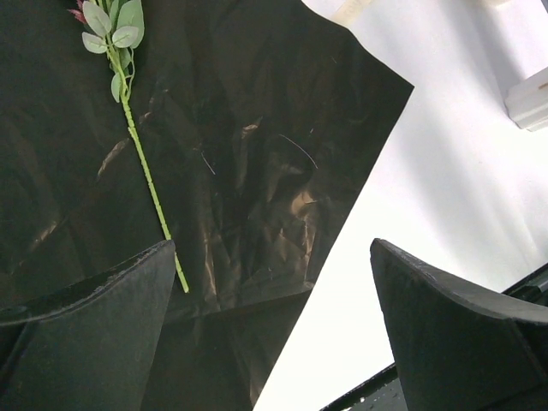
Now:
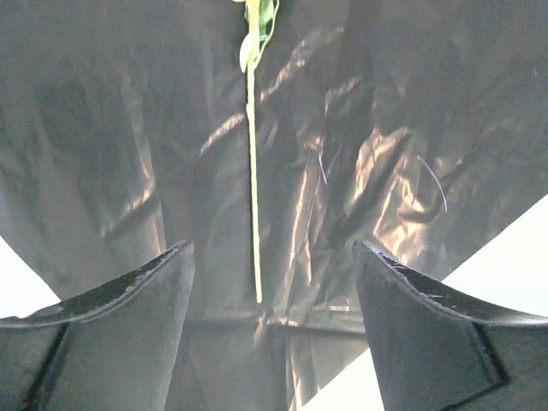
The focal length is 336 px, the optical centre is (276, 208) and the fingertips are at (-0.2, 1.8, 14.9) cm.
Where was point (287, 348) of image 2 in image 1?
[229, 334]
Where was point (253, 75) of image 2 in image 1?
[128, 105]
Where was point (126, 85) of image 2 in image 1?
[15, 136]
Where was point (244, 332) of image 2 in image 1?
[183, 332]
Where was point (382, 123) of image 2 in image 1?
[242, 119]
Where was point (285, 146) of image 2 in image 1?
[171, 153]
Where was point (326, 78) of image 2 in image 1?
[188, 97]
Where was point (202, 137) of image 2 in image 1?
[96, 163]
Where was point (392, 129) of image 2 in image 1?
[252, 121]
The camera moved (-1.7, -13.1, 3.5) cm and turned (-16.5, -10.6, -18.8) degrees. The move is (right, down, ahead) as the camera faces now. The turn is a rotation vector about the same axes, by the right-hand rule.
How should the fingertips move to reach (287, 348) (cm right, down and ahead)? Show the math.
Same point in image 1: (229, 334)
Lens distortion: small
With the camera's turn undone = (229, 334) rotated by (16.5, 10.6, 18.8) degrees = (272, 222)
Disparity in y = 222 - 348 = -126 px
Pixels from centre = 222 - 208 = 14 px
Depth = (focal length * move down - pixels from centre * move ahead) / disparity = (336 * (-13.1) - 14 * 3.5) / (-126) = (-4401.6 - 49) / (-126) = -4450.6 / (-126) = 35.3 cm
Right of the camera: about 1.1 cm
Down from the camera: about 14.9 cm
From the fingertips = (right, down, depth) - fingertips = (1.1, 14.9, 35.3) - (-0.2, 1.8, 14.9) = (1.3, 13.1, 20.4) cm
Would the fingertips close on that exact spot? no
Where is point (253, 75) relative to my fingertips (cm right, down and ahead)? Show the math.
Same point in image 1: (128, 105)
Lens distortion: small
With the camera's turn undone = (128, 105) rotated by (16.5, 10.6, 18.8) degrees = (240, -43)
Disparity in y = -43 - 75 = -118 px
Pixels from centre = -43 - 208 = -251 px
Depth = (focal length * move down - pixels from centre * move ahead) / disparity = (336 * (-13.1) - (-251) * 3.5) / (-118) = (-4401.6 - (-878.5)) / (-118) = -3523.1 / (-118) = 29.9 cm
Right of the camera = (x - centre x) * depth / focal length = (253 - 276) * 29.9 / 336 = -2.0 cm
Down from the camera = (y - centre y) * depth / focal length = (75 - 208) * 29.9 / 336 = -11.8 cm
From the fingertips = (right, down, depth) - fingertips = (-2.0, -11.8, 29.9) - (-0.2, 1.8, 14.9) = (-1.8, -13.6, 15.0) cm
Would the fingertips close on that exact spot? no
